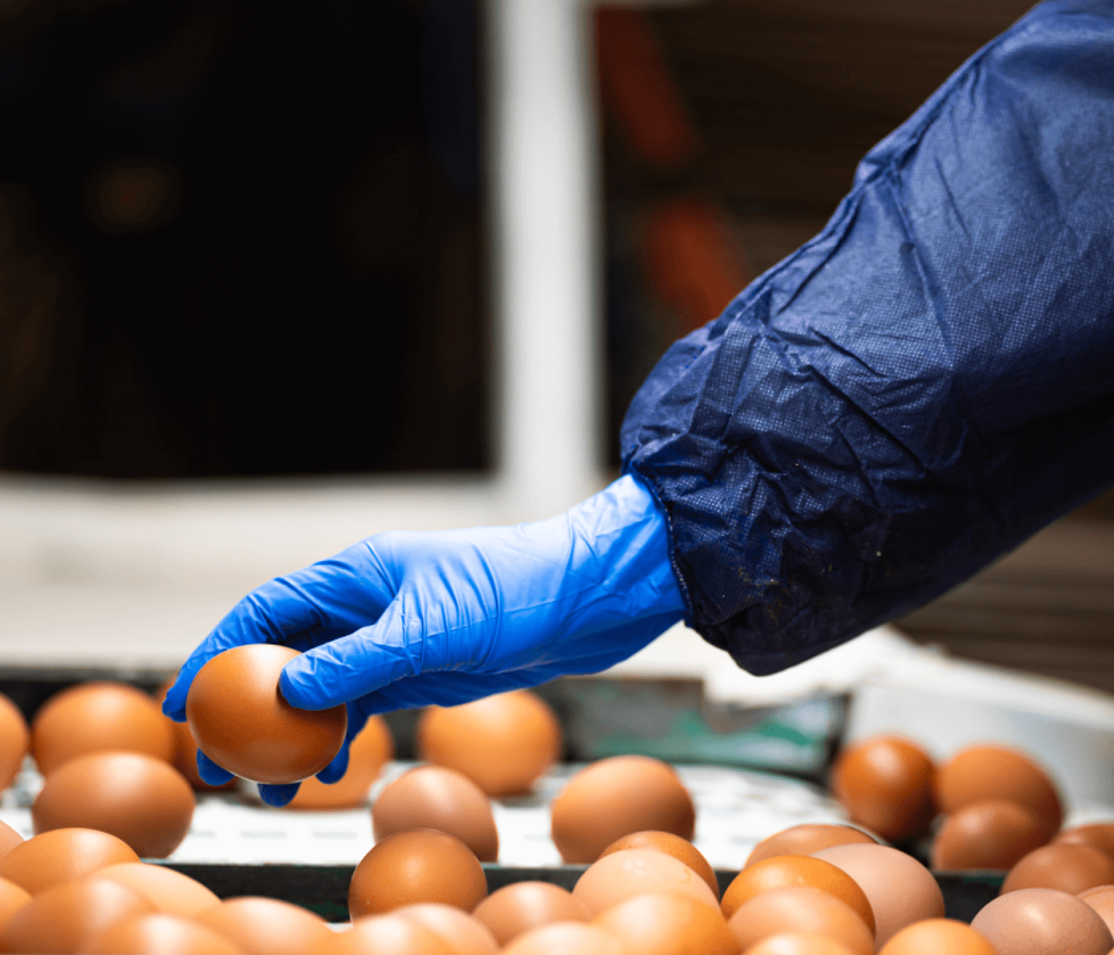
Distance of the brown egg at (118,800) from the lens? 0.618 meters.
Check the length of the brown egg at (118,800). 0.056 meters.
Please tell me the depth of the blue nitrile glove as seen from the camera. 0.585 meters.
